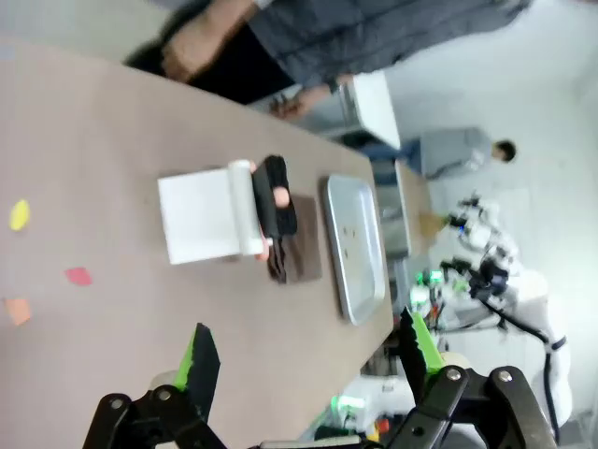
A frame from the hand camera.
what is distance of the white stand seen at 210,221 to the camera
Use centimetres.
38.2 centimetres.
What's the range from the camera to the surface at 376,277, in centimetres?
100.5 centimetres.
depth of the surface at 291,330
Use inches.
22.8 inches.
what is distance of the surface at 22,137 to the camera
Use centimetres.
22.5 centimetres.
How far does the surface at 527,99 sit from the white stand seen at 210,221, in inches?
158.2 inches.
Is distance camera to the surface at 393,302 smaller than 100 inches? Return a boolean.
True
